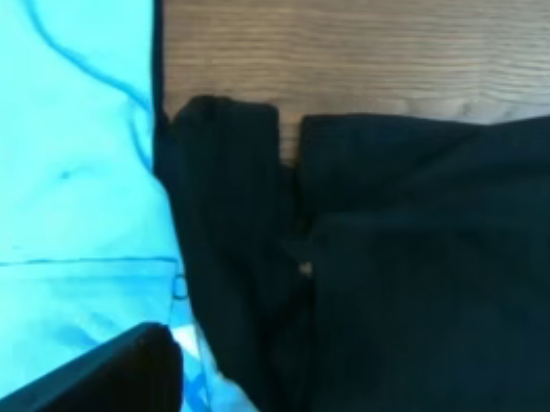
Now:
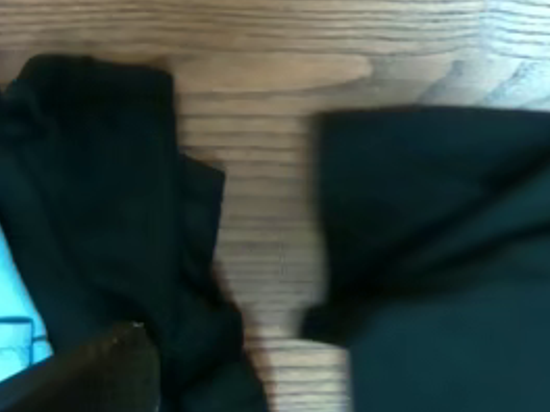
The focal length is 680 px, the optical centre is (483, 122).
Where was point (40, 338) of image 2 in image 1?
[180, 275]
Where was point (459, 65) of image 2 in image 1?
[467, 107]
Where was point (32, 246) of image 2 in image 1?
[184, 210]
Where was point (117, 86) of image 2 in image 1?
[245, 114]
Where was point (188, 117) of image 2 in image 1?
[287, 139]
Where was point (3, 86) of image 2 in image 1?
[171, 116]
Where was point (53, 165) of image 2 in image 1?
[204, 157]
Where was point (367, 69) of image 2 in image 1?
[405, 108]
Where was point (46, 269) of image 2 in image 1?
[191, 227]
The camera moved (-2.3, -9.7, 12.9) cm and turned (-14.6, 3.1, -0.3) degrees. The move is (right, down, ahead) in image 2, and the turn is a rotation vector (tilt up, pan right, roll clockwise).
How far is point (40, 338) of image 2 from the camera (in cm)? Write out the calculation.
Same point in image 1: (180, 275)
Lens distortion: too large to triangulate
Depth by eye ≈ 26.3 cm
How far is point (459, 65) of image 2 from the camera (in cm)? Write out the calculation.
Same point in image 1: (467, 107)
Lens distortion: small
Corrected for the turn = (467, 107) rotated by (14.6, -3.1, 0.3) degrees = (429, -72)
Shift in y = -72 − 65 = -137 px
Pixels from centre = -72 − 122 = -194 px
Depth = (focal length × move down − pixels from centre × move ahead) / shift = (680 × (-9.7) − (-194) × 12.9) / (-137) = (-6596 − (-2502.6)) / (-137) = -4093.4 / (-137) = 29.9 cm
